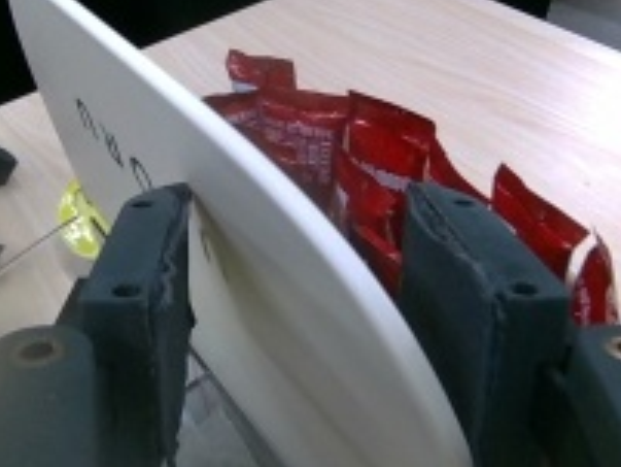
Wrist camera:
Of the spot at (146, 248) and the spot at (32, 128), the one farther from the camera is the spot at (32, 128).
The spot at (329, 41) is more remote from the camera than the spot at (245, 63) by 33 centimeters.
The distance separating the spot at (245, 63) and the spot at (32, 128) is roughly 33 centimeters.
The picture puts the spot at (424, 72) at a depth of 49 centimeters.
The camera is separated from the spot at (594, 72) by 48 centimeters.
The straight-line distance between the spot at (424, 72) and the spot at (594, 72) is 11 centimeters.
